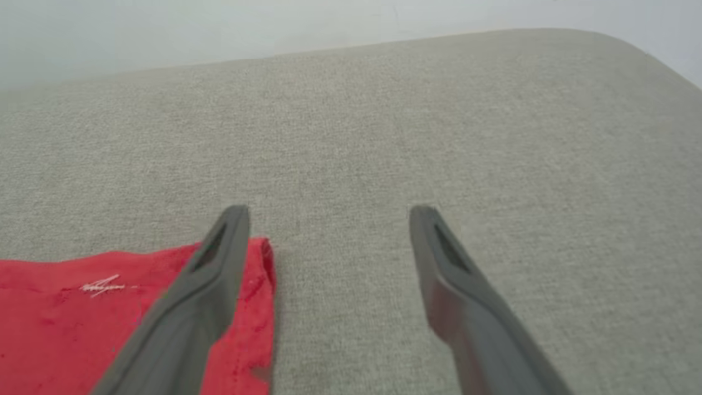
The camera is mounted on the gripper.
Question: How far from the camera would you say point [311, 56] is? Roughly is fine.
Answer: Approximately 36 cm

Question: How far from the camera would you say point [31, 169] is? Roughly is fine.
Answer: Approximately 25 cm

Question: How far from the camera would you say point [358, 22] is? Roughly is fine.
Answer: Approximately 53 cm

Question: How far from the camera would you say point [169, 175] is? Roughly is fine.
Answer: Approximately 24 cm

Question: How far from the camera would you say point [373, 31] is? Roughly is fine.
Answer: Approximately 54 cm

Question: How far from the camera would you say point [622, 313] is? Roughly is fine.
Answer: Approximately 17 cm

